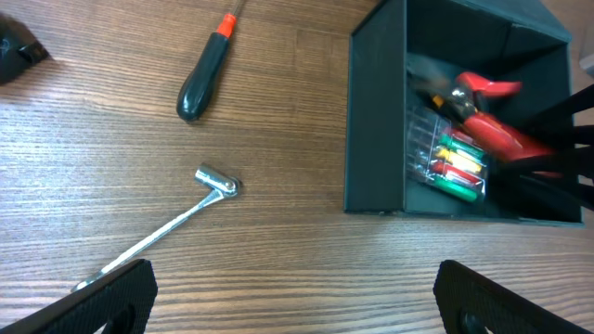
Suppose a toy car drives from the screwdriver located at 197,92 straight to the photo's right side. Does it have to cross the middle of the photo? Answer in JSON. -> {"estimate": "yes"}
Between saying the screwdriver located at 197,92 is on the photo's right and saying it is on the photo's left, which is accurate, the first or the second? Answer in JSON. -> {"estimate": "the second"}
